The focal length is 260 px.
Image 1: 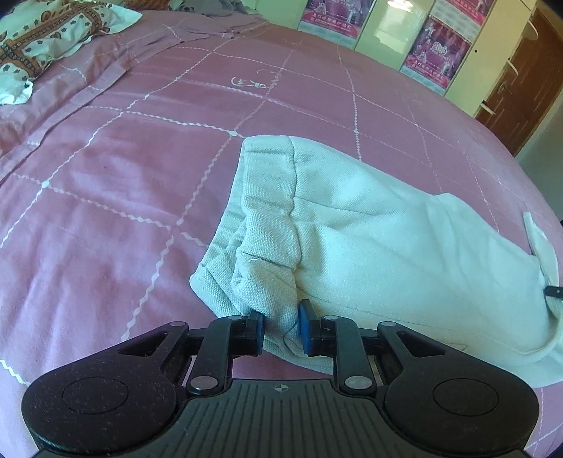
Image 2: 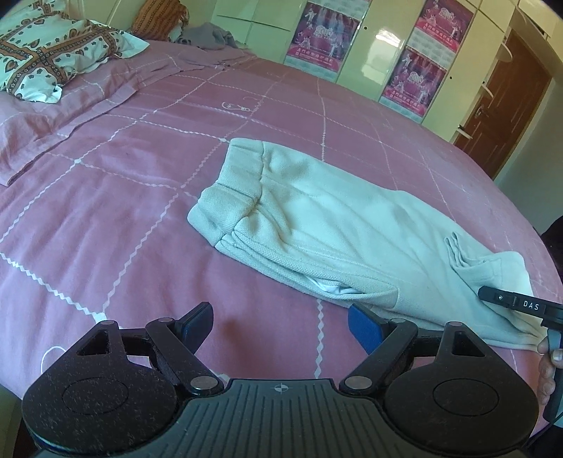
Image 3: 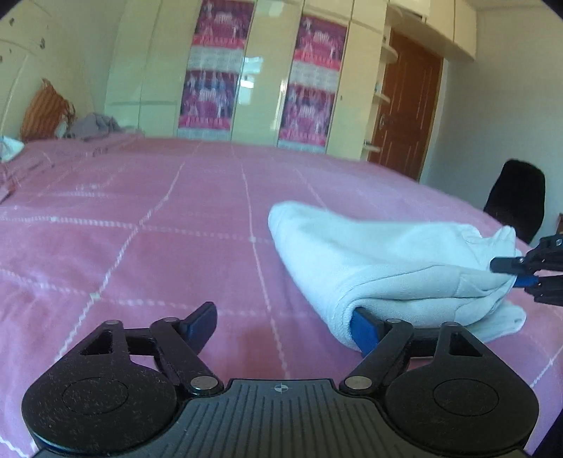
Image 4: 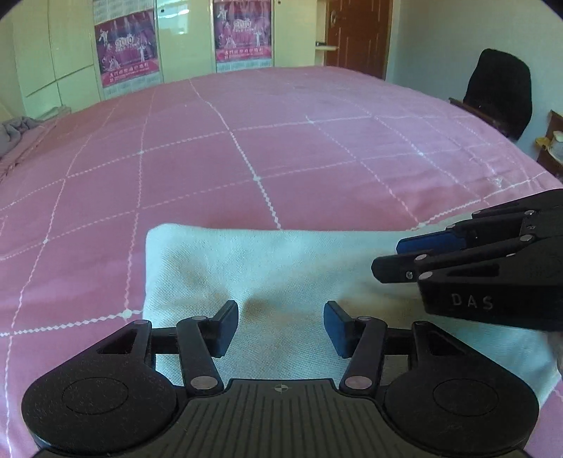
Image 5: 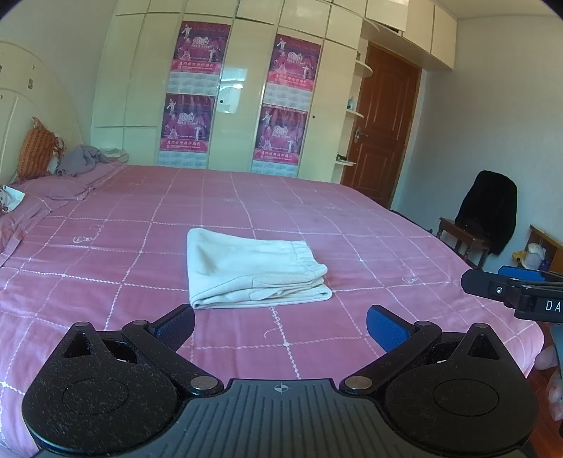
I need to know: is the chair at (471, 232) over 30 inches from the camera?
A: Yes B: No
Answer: A
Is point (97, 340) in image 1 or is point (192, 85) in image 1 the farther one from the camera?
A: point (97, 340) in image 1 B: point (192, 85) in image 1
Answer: B
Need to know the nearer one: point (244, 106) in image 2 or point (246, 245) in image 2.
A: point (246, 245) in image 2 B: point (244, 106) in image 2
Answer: A
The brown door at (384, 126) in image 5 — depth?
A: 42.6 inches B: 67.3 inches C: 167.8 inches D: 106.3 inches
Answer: D
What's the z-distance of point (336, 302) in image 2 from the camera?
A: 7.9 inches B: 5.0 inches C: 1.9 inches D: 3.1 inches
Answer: A
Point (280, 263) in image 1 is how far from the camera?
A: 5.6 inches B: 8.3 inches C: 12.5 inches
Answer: A
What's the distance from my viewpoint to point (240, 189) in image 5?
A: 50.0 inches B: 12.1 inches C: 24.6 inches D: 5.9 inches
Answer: A
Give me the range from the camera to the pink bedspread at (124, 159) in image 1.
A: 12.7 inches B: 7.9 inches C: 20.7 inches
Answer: B
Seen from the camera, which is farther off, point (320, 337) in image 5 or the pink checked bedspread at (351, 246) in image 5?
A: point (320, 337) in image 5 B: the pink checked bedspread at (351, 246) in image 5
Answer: B
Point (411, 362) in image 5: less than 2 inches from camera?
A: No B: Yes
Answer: A
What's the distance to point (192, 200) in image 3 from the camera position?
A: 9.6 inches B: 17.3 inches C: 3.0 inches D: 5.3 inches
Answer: B
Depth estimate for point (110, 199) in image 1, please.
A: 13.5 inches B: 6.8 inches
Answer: B
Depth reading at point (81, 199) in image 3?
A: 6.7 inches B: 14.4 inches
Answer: B
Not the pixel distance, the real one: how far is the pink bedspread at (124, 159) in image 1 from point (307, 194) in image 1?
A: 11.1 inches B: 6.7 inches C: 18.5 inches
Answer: B
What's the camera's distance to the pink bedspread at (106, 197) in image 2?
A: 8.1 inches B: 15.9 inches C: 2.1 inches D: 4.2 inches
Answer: A
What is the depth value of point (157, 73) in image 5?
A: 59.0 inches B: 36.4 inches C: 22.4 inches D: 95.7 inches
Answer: A
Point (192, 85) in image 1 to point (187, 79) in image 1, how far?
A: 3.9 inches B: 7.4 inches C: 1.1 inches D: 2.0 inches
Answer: C
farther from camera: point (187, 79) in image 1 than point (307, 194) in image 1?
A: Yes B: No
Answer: A
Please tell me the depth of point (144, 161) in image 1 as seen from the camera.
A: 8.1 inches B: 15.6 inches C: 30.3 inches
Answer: A
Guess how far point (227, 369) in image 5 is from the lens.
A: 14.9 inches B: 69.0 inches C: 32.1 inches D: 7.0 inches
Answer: A
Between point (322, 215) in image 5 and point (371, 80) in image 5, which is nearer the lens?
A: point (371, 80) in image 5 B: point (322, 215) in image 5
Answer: B
